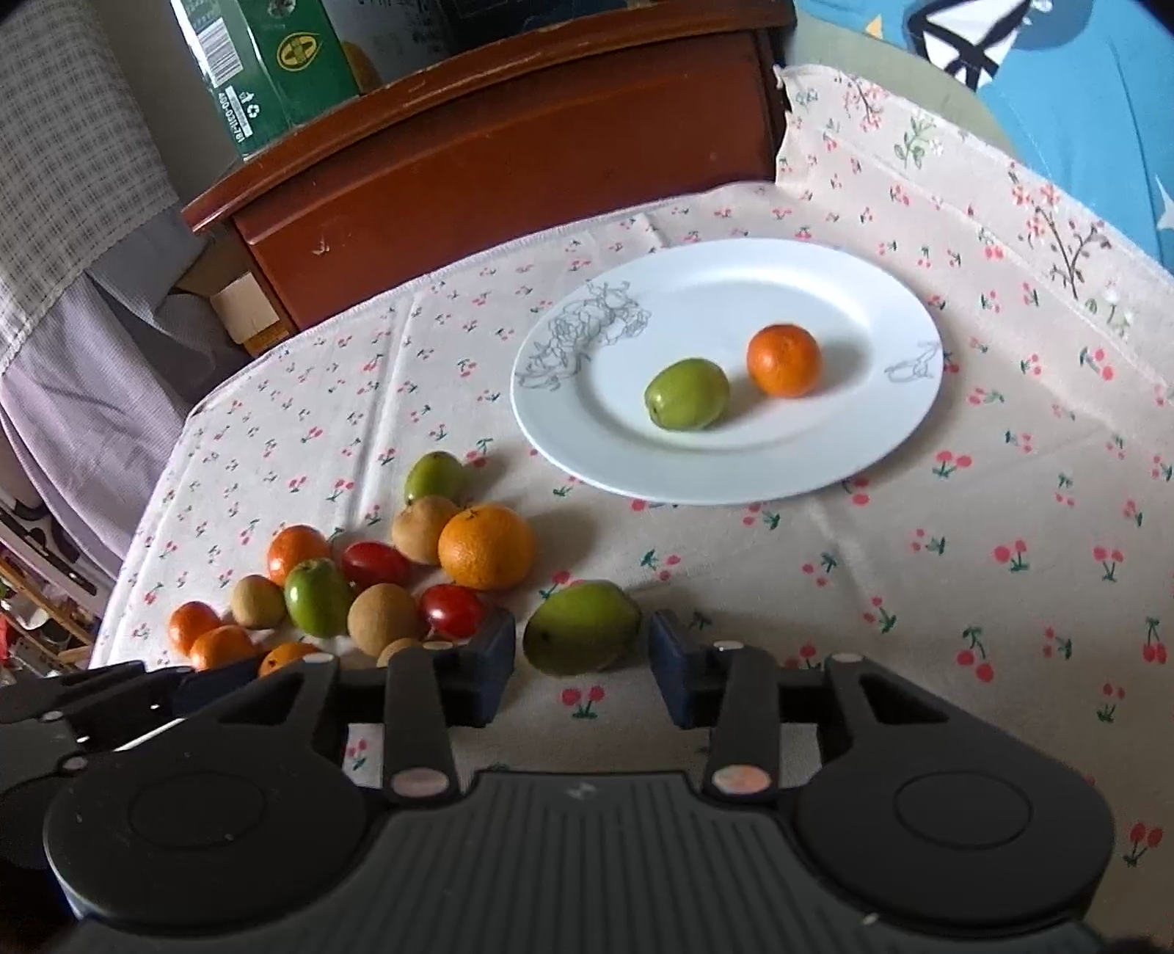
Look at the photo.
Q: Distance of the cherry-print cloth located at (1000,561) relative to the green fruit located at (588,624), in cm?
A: Roughly 13.8 cm.
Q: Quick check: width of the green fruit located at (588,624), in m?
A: 0.033 m, roughly.
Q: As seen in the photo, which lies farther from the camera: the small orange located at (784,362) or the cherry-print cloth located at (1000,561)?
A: The small orange, by depth.
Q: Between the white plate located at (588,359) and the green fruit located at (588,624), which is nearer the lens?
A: Should be the green fruit.
